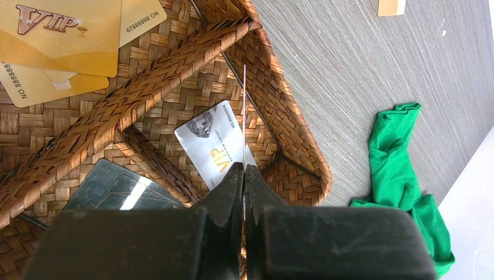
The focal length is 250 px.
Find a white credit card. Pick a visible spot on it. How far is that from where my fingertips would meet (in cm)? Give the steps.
Where the fingertips would meet: at (242, 172), depth ≈ 14.9 cm
White credit card: at (210, 137), depth ≈ 22.5 cm
Forward = object depth - fingertip depth = 22.5 - 14.9 = 7.6 cm
Right of the fingertips ≈ -3.0 cm
Down from the fingertips ≈ -2.2 cm
Distance = sqrt(forward^2 + right^2 + down^2) = sqrt(7.6^2 + (-3.0)^2 + (-2.2)^2) = 8.5 cm
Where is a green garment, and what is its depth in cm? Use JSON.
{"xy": [397, 193], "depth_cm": 40.9}
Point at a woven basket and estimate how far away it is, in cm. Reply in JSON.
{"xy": [153, 99], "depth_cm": 11.9}
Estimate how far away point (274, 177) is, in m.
0.257
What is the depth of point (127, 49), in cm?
17.3
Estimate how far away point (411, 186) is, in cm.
41.2
